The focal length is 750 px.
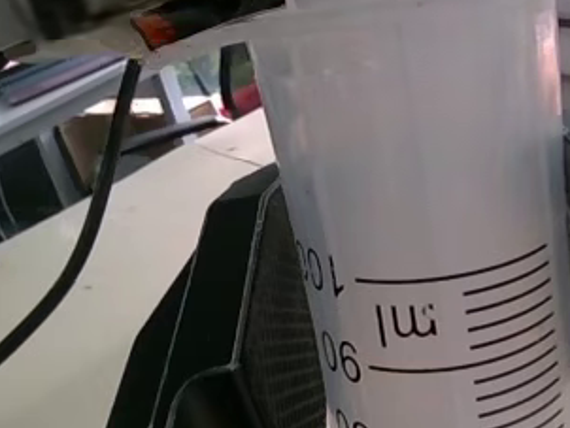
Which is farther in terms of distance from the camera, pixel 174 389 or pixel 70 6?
pixel 70 6

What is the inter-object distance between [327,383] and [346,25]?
4.4 centimetres

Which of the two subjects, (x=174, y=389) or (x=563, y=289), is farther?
(x=563, y=289)

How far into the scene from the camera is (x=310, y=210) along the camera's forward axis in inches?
3.33

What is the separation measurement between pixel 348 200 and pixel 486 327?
21 millimetres

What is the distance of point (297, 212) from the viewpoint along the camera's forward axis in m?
0.087

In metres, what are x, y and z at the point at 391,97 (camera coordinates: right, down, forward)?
(0.011, -0.012, 0.074)

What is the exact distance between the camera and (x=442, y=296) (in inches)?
3.17

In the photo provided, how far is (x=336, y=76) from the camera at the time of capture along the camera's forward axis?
0.076 meters

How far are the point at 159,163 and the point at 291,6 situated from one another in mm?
604

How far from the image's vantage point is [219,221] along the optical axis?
0.087 m

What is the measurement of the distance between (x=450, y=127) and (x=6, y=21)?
152mm

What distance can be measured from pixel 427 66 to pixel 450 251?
0.020 m

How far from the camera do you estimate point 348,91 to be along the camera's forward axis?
0.250 feet

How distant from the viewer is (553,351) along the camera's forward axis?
0.086 meters

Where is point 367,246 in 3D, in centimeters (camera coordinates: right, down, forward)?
(0.9, 0.3, 8.1)

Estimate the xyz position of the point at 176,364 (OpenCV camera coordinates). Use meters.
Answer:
(-0.009, 0.013, 0.068)

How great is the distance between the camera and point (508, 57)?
75 millimetres

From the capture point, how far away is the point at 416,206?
77 mm
